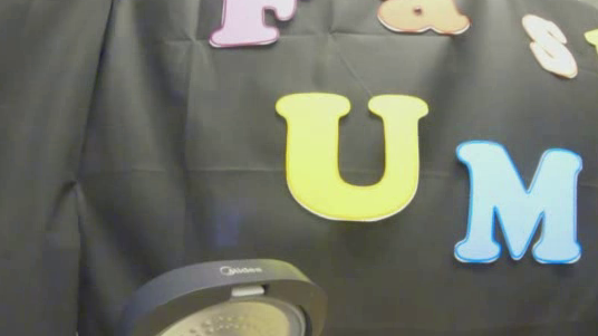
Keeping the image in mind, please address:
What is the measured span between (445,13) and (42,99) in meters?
1.123

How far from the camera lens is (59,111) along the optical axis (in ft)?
2.688

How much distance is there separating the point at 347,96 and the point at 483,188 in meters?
0.402

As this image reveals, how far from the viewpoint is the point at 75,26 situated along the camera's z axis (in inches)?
35.01

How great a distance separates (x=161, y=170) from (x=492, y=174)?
81.9cm

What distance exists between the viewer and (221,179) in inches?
33.12

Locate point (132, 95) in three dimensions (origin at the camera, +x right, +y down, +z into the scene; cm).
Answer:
(-45.2, -25.0, 90.7)

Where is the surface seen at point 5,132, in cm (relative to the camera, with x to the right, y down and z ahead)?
(-69.3, -14.1, 64.6)

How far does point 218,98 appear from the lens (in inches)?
34.82

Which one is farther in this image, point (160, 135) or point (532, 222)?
point (160, 135)

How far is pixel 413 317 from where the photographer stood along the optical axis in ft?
2.396

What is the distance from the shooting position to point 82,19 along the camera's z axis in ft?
3.006

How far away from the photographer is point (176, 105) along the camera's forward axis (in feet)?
2.953

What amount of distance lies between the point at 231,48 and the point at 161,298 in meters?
0.822

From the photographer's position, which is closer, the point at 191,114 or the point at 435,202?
the point at 435,202

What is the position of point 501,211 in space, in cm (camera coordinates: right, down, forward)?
(48.9, 9.1, 75.0)

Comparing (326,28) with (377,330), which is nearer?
(377,330)

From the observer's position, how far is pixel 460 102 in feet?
2.657

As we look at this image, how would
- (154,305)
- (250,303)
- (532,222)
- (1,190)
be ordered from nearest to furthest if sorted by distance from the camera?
(154,305), (250,303), (1,190), (532,222)

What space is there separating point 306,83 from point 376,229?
0.428 metres

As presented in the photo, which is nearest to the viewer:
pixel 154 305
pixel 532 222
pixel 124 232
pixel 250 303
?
pixel 154 305

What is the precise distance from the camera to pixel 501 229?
0.742 metres

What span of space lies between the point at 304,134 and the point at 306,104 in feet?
0.284
